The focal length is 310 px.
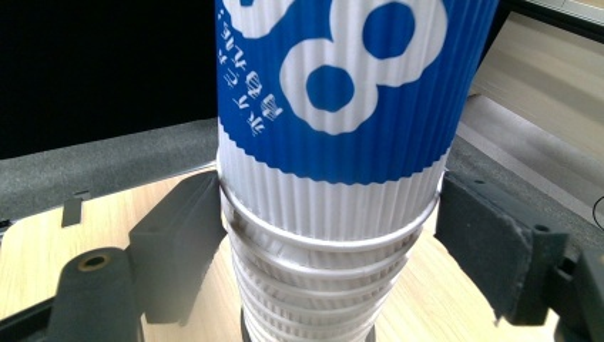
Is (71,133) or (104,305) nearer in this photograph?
(104,305)

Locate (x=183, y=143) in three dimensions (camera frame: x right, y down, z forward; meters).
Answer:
(-0.569, -0.131, 1.485)

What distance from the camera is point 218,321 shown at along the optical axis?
1.057 feet

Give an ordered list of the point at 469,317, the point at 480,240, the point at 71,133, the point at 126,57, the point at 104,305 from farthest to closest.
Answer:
the point at 71,133
the point at 126,57
the point at 469,317
the point at 480,240
the point at 104,305

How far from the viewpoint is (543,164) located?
5.106 feet

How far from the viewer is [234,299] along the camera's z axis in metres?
0.34

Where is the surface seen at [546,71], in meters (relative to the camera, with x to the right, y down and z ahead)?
(1.046, -0.421, 1.312)

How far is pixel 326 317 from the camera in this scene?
94mm

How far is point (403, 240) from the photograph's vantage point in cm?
8.1

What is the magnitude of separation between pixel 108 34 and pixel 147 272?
4.066ft

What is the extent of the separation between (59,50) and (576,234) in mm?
2028

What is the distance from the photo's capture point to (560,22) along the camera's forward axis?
3.416ft

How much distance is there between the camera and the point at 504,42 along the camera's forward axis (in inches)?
55.37

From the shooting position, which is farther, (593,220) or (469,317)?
(593,220)

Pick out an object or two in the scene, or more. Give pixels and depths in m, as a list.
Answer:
- white rims (314, 284): 0.083 m

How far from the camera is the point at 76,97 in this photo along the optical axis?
1.14 metres

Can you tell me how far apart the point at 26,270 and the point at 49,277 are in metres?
0.03

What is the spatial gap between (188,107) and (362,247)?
1445 millimetres
